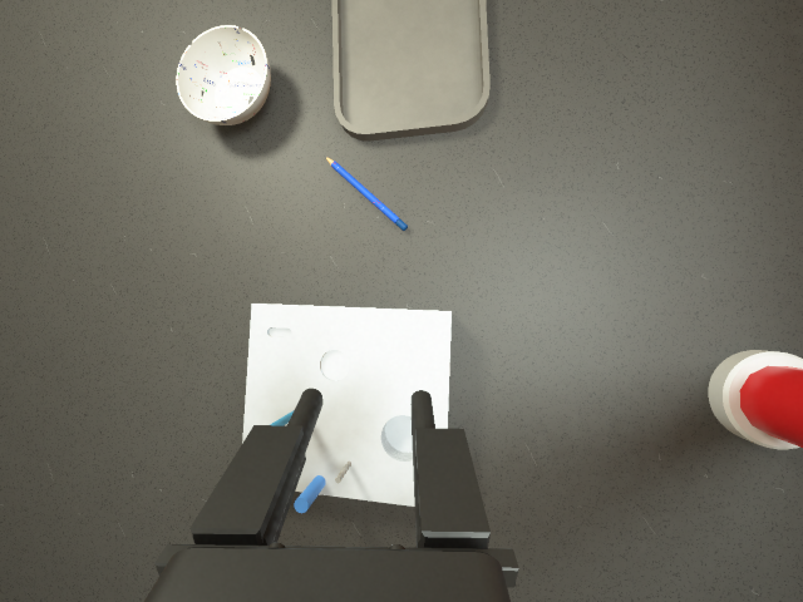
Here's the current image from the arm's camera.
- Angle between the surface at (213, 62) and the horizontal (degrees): 49
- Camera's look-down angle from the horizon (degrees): 81
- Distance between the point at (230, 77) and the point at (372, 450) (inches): 19
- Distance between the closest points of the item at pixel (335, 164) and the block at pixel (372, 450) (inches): 4
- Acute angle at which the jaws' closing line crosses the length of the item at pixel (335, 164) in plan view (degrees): 42
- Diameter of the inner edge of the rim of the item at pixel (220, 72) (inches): 4
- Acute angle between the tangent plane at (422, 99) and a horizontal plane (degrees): 0
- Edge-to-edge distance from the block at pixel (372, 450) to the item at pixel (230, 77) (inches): 8
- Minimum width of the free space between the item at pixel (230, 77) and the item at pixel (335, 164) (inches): 4
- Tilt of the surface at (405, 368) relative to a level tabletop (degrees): 0
